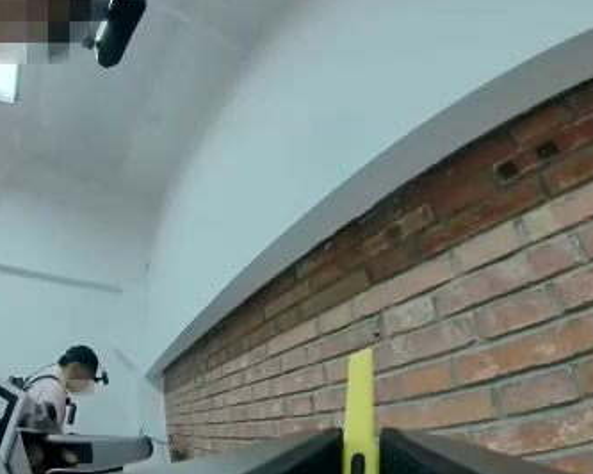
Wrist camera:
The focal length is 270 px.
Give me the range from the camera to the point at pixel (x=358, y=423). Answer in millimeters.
Around 95 millimetres.
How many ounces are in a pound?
There are 16 ounces in a pound.
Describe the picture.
A tilted upward view shows a brick wall below a white wall and ceiling, with a person in a dark cap at the left and a yellow object near dark gripper jaws at the bottom.
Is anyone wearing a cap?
Yes, the person is wearing a dark cap.
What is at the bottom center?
It is a long, thin yellow object by the dark gripper jaws.
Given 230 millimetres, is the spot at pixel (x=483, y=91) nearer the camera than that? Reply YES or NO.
NO.
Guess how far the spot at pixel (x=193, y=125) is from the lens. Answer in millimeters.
Around 2186 millimetres.
